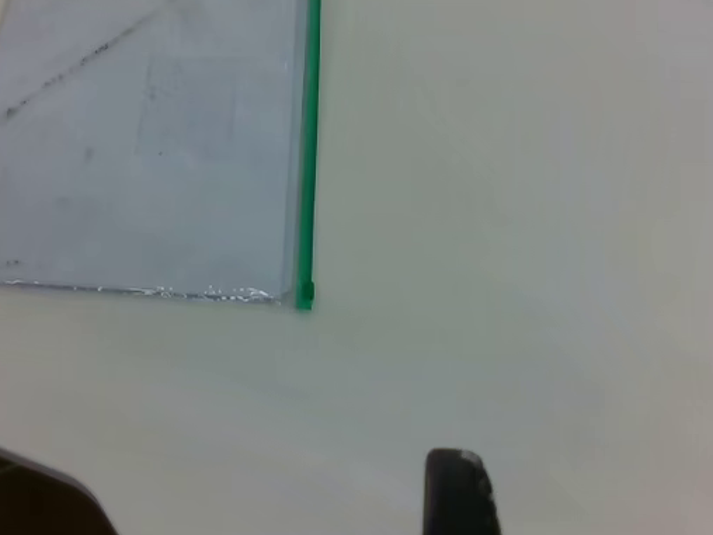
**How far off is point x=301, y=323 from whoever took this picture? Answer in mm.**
523 mm

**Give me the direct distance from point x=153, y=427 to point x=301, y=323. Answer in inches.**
4.3 in

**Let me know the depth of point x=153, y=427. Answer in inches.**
18.7 in

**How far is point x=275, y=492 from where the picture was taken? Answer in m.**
0.466 m

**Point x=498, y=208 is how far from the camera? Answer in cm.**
58.9 cm

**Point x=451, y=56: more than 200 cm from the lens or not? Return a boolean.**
false

